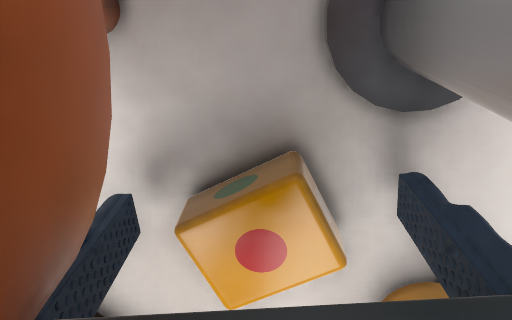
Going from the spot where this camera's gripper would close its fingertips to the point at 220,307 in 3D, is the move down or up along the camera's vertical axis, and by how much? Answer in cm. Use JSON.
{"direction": "down", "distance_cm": 6.2}

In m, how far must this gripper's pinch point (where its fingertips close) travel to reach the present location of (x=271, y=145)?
0.027

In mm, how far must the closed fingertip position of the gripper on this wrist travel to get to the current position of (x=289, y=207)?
16

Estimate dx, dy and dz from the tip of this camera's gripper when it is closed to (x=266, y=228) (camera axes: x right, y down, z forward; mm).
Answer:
(1, 9, -9)

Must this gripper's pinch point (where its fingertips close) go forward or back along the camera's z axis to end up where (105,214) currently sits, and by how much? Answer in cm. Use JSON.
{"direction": "back", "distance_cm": 1.8}

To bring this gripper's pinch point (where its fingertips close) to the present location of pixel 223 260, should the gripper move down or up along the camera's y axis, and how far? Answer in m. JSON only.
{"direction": "down", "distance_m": 0.024}

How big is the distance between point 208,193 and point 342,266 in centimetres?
6.6

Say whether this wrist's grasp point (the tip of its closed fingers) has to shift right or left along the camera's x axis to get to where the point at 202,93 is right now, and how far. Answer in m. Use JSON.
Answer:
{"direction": "left", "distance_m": 0.027}

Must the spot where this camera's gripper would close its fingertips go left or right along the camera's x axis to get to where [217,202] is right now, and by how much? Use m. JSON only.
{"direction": "left", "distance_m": 0.020}

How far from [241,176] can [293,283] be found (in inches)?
2.03

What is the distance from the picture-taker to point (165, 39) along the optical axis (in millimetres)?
156

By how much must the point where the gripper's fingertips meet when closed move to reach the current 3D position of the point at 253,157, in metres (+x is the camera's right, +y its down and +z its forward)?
(-0.005, -0.020, 0.012)

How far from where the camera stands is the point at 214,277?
0.541ft

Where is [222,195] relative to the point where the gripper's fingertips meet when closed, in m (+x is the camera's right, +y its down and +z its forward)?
(-0.018, -0.004, 0.000)

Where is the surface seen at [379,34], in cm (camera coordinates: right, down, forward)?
(4.4, -4.5, 13.7)

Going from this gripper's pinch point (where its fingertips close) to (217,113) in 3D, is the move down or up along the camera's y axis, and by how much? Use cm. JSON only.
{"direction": "up", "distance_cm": 3.9}

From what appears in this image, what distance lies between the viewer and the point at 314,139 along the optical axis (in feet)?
0.559

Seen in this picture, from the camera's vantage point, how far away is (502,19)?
0.063m

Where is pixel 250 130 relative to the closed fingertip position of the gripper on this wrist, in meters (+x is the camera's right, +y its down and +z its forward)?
(-0.006, -0.032, 0.007)

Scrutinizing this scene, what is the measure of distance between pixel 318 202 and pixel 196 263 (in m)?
0.058
